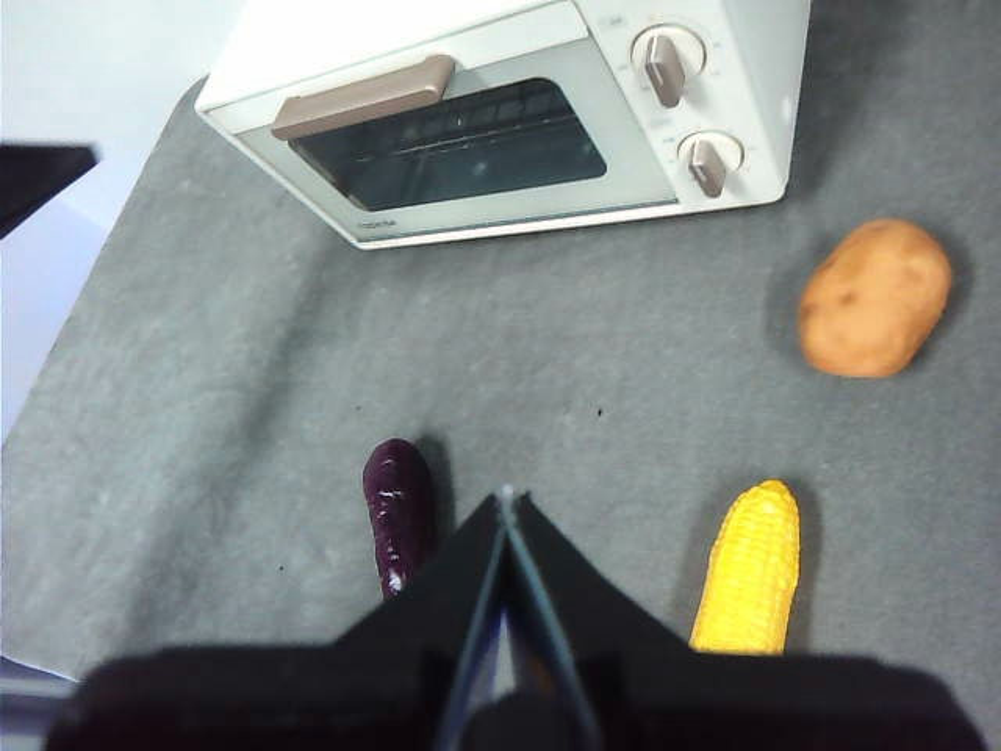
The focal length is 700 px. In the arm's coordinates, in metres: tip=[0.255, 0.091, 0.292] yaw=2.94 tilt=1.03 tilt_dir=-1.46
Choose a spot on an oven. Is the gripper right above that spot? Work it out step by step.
Oven: at (502, 108)
Spot straight below the gripper: (775, 715)
Gap right in the image ≈ -0.072 m
Gap up in the image ≈ 0.317 m
Image right, in the arm's axes = (cos(yaw), sin(yaw)) = (cos(2.94), sin(2.94)) = (-0.980, 0.200)
Image up, in the arm's axes = (-sin(yaw), cos(yaw)) = (-0.200, -0.980)
Move = gap right × image right + gap up × image up = -0.072 × (-0.980, 0.200) + 0.317 × (-0.200, -0.980) = (0.007, -0.325) m
Goal = tip + move = (0.255, 0.091) + (0.007, -0.325) = (0.262, -0.234) m
Length of the move = √(0.007² + (-0.325)²) = 0.325 m
Lined up (within 0.02 m)? 0.325 ≥ 0.02, so no
